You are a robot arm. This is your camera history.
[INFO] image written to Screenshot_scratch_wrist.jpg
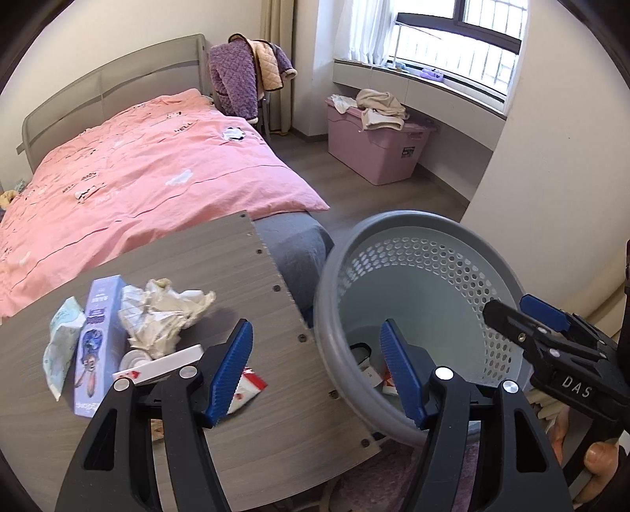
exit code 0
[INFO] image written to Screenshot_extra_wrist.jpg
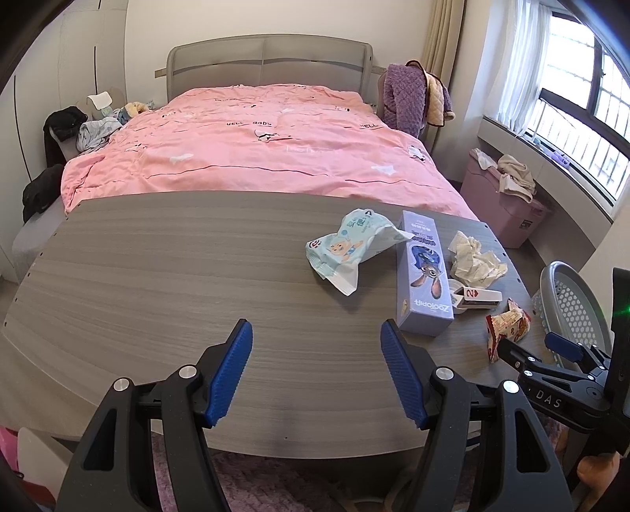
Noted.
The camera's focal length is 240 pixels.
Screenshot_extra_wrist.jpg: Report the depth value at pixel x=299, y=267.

23.9 cm

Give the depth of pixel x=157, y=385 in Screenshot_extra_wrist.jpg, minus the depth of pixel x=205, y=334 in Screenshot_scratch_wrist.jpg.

-13.0 cm

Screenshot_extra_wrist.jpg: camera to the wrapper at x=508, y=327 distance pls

17.3 cm

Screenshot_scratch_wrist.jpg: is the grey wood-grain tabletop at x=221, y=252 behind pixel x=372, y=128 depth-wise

no

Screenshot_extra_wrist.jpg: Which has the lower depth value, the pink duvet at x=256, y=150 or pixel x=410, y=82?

the pink duvet at x=256, y=150

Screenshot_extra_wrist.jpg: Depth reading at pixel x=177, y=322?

18.2 cm

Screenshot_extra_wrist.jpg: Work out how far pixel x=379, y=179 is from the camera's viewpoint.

58.8 cm

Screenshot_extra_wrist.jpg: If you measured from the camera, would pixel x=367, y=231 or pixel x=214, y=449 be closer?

pixel x=214, y=449

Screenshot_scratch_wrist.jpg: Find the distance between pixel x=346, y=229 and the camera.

122.2 cm

